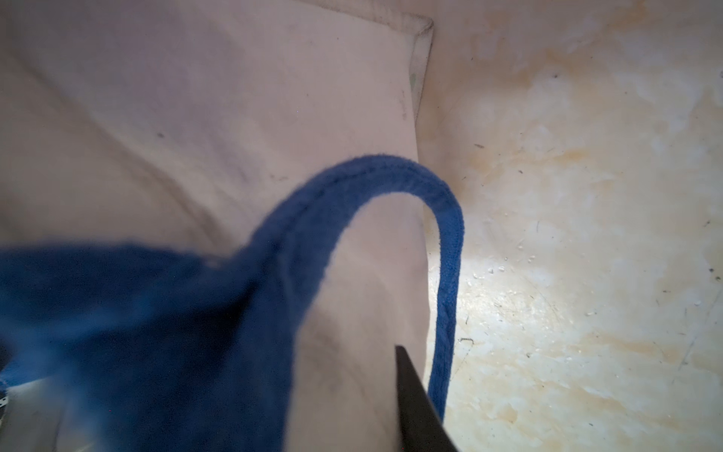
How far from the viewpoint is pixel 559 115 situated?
0.171 metres

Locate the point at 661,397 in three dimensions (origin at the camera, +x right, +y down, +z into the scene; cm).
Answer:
(21.1, 11.4, 17.7)

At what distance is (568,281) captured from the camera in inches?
7.40

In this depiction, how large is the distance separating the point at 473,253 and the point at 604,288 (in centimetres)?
8.7

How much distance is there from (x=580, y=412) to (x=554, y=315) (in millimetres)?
78

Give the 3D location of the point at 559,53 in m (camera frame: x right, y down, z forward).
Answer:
(0.129, -0.103, 0.165)

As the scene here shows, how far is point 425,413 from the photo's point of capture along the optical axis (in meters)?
0.066

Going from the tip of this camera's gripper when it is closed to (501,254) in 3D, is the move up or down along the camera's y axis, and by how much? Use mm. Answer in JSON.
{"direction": "up", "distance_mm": 27}

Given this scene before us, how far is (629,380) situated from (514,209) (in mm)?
139

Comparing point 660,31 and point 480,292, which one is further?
point 480,292

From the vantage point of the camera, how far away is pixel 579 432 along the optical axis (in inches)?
8.10

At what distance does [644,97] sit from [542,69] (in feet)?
0.190

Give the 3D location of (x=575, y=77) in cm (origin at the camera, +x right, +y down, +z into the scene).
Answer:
(13.9, -8.8, 16.3)

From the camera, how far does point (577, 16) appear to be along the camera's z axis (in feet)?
0.516

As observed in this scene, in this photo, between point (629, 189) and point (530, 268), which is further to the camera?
point (530, 268)

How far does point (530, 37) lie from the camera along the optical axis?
170mm

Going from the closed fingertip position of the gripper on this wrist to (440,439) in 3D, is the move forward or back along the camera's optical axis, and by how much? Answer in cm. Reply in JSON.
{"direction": "back", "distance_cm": 3.6}

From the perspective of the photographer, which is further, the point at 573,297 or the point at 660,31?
the point at 573,297

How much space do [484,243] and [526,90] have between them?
0.355ft

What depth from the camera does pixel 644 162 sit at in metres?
0.156

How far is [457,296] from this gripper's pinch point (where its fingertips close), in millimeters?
160

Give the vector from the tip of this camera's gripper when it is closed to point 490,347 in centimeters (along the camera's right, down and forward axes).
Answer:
(11.5, 5.3, 13.0)

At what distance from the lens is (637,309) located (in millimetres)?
173

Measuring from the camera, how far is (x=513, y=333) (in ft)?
0.703

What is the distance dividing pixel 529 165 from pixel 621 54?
0.073 metres
